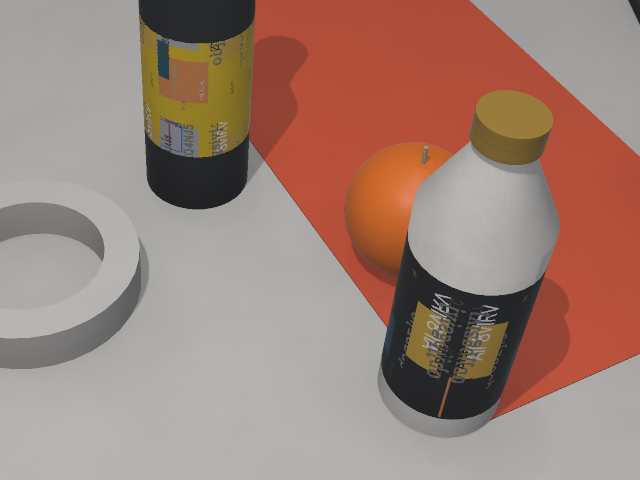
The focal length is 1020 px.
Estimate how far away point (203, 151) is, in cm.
56.2
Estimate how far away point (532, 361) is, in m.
0.53
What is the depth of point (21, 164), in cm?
60.7
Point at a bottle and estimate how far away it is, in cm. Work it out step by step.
Location: (471, 271)
Endpoints: (406, 239), (540, 286)
Apparent span = √((540 − 406)² + (286 − 239)²) = 142 px
Physical span ≈ 6.0 cm
Depth = focal length × physical span / apparent span = 1020 × 6.0 / 142 = 43.1 cm
